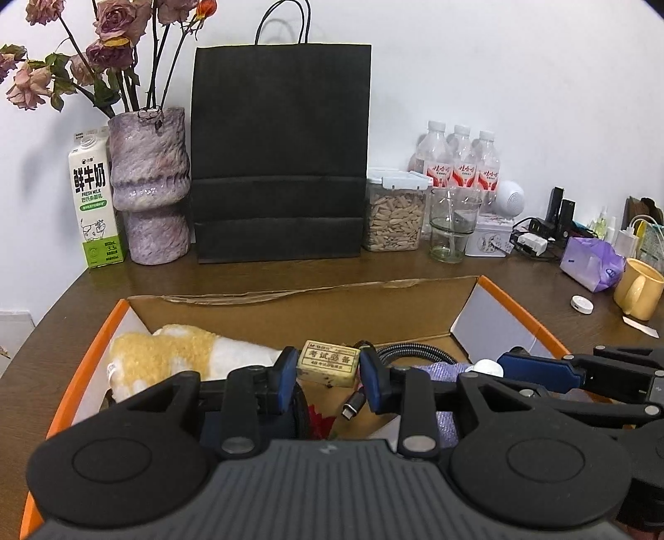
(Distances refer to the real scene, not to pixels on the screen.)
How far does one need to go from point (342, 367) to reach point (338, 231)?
1.150 ft

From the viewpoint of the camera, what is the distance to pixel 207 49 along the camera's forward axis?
1.063ft

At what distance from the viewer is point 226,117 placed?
373mm

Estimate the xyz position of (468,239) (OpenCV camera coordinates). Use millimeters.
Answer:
(241, -68, 500)

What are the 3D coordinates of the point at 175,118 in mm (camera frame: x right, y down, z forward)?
(-227, -234, 371)

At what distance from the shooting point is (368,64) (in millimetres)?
356

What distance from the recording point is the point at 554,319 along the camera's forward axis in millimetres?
338

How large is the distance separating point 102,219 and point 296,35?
0.45 m

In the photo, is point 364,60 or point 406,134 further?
point 406,134

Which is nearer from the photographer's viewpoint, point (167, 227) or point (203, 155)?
point (203, 155)

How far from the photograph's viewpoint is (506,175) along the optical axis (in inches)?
23.63

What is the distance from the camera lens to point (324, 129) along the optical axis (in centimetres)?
40.0

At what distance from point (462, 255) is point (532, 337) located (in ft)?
1.01

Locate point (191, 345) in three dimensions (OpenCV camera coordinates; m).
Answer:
(-0.095, 0.046, 0.194)

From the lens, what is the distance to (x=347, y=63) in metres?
0.36

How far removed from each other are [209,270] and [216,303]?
0.712 feet

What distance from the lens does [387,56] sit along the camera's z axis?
0.45 meters

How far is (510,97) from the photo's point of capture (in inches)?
20.14

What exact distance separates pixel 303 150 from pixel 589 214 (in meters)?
0.88

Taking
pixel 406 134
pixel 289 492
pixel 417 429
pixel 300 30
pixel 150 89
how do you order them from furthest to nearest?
pixel 406 134
pixel 300 30
pixel 150 89
pixel 417 429
pixel 289 492

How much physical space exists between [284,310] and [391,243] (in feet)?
0.99

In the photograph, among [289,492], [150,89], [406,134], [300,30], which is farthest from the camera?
[406,134]
